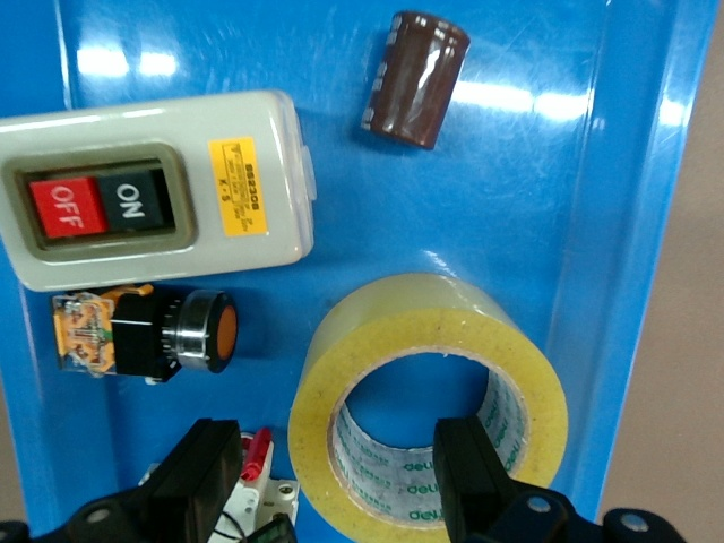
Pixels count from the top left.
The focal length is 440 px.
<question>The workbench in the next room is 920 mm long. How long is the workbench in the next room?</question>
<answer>920 mm</answer>
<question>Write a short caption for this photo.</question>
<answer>Electrical parts and a roll of tape lie in a plastic tray beneath a black gripper.</answer>
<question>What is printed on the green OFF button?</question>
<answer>The OFF button is red, not green; it says "OFF" in white.</answer>
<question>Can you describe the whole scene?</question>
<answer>A blue tray holds a grey switch box, a push button with an orange face, a brown cylinder and a large roll of yellowish tape. Another part, white with a bit of red, is partly hidden near the bottom edge. Two black gripper fingers reach in from the bottom, and a brownish surface shows beyond the tray.</answer>
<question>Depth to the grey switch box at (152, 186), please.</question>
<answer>About 135 millimetres</answer>
